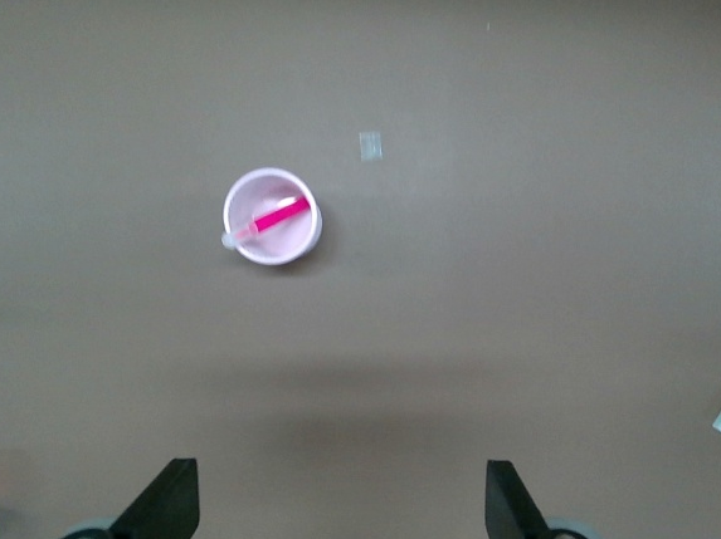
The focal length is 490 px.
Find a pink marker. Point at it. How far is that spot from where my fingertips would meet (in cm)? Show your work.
Where the fingertips would meet: pixel (344, 470), depth ≈ 16.4 cm
Pink marker: pixel (300, 205), depth ≈ 52.0 cm
Forward = object depth - fingertip depth = 52.0 - 16.4 = 35.6 cm
Right of the fingertips ≈ -7.0 cm
Down from the fingertips ≈ -14.9 cm
Distance = sqrt(forward^2 + right^2 + down^2) = sqrt(35.6^2 + (-7.0)^2 + (-14.9)^2) = 39.2 cm
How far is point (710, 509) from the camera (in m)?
0.611
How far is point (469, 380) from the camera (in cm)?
58.2
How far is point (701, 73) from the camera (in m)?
0.545
